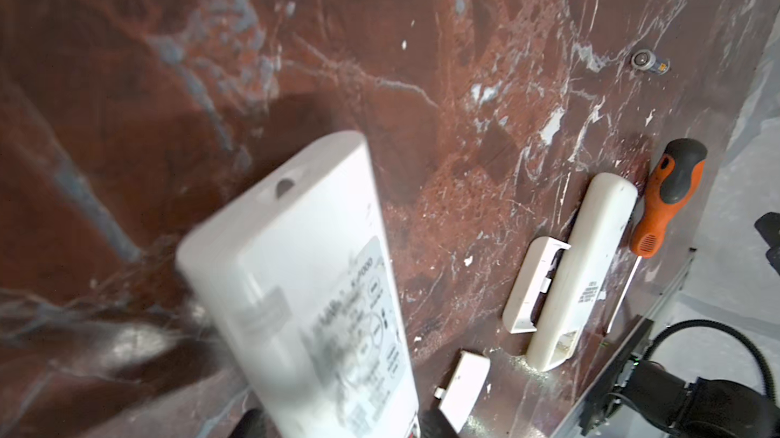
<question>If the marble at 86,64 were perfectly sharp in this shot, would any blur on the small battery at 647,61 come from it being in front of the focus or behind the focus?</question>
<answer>Behind the focus</answer>
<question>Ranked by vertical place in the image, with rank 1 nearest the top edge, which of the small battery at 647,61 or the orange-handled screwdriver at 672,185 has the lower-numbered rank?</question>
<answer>The small battery</answer>
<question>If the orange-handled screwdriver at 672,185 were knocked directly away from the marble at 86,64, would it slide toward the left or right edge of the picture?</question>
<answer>Right</answer>
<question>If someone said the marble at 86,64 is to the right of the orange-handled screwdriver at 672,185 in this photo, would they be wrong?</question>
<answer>Yes</answer>
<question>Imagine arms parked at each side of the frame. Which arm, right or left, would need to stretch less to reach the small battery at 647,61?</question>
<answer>Right</answer>
